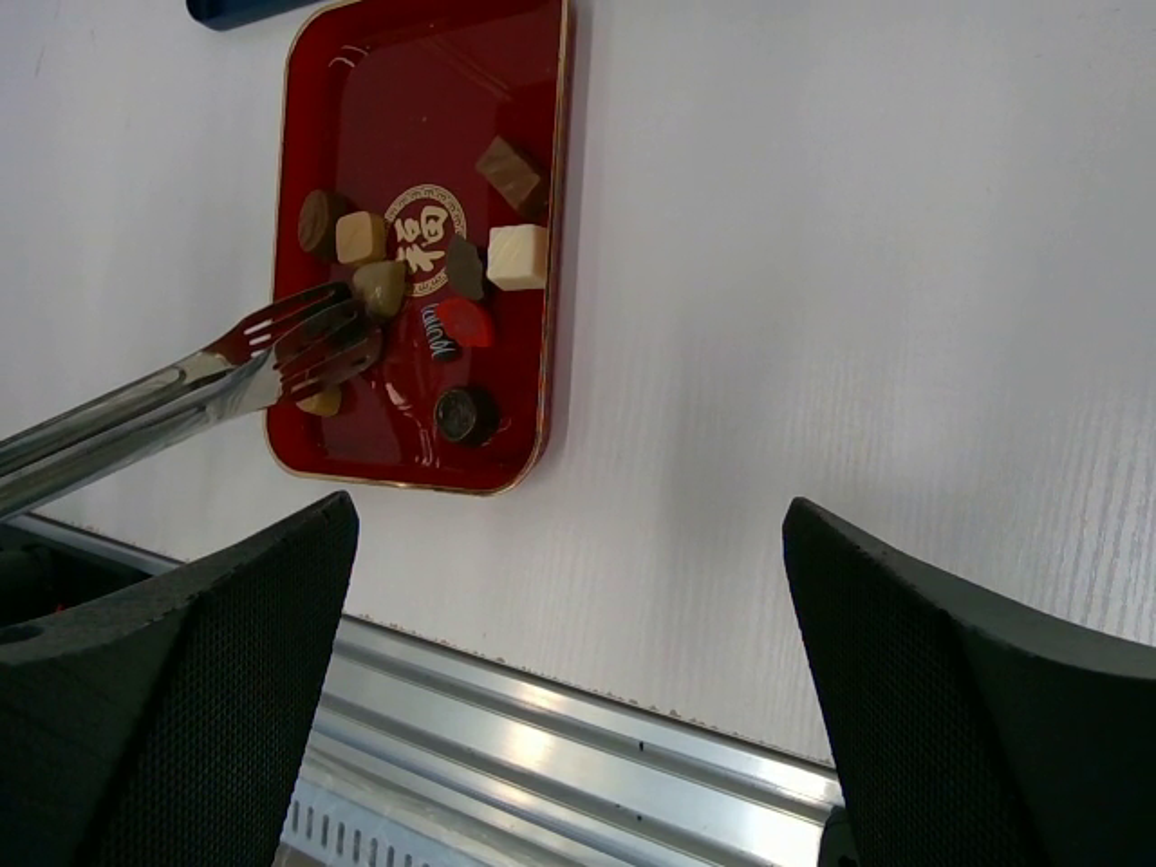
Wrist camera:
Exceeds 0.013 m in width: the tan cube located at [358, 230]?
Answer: yes
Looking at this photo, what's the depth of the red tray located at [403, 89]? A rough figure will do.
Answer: roughly 0.36 m
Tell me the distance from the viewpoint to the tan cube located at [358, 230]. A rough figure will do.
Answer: roughly 0.35 m
